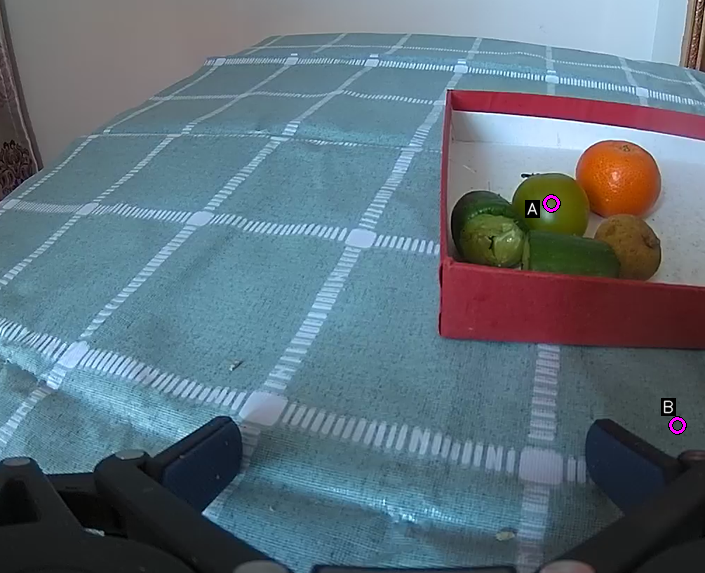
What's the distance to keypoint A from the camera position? about 0.202 m
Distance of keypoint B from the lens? about 0.145 m
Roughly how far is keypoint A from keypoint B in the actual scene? about 0.103 m
